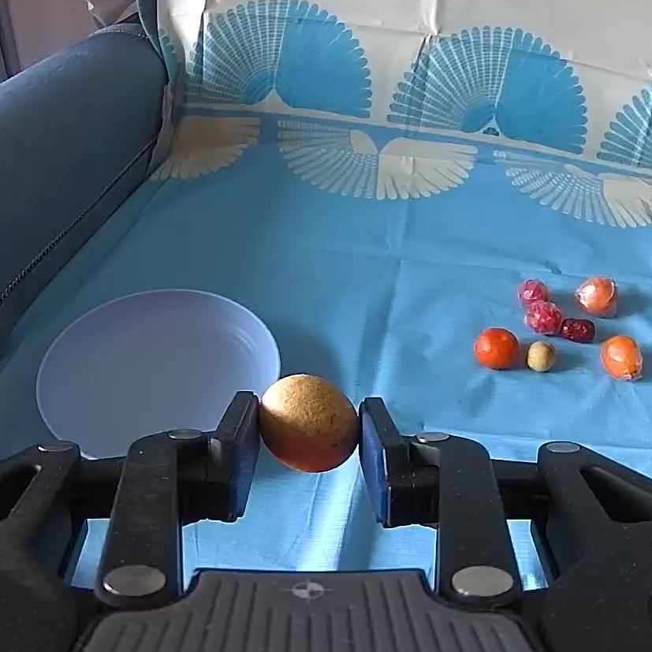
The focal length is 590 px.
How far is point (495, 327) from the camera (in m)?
0.53
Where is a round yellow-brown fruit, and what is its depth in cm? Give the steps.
Location: (308, 422)
Edges: (309, 375), (309, 472)
Span in pixels = 472 - 375 = 97 px
True span: about 2.3 cm
Distance from the camera = focal length * true span / span in pixels = 590 * 2.3 / 97 = 14.0 cm
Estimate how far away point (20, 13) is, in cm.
104.2
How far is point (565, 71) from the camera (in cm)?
71.6
